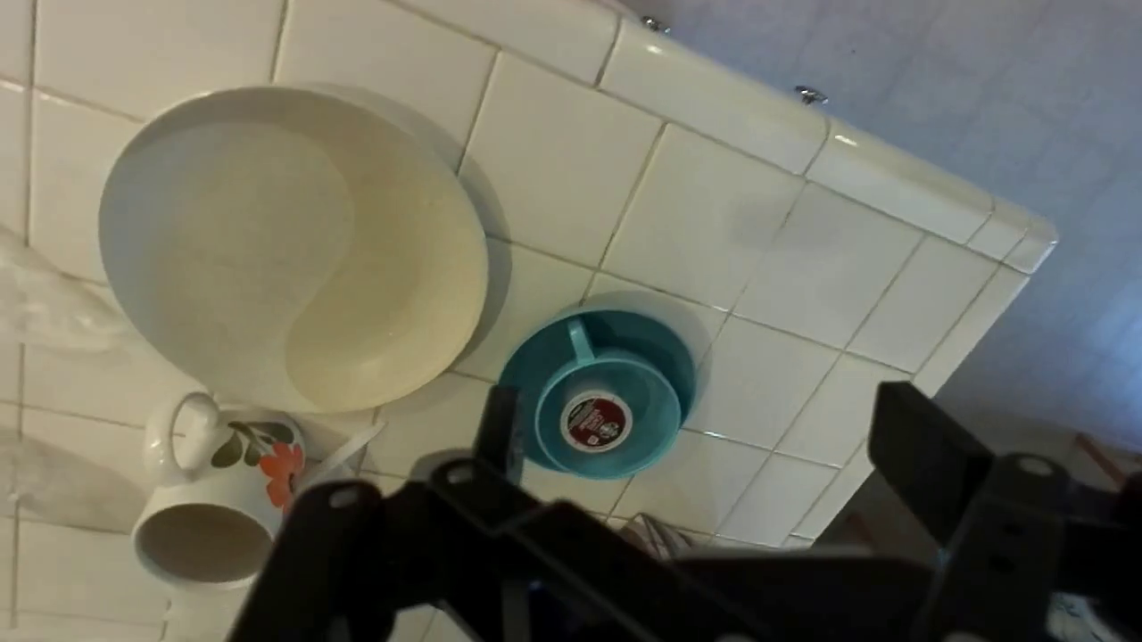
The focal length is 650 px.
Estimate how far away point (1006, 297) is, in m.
0.521
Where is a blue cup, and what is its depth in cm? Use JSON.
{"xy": [608, 408], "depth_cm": 44.0}
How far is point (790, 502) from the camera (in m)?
0.615
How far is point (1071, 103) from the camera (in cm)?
142.5
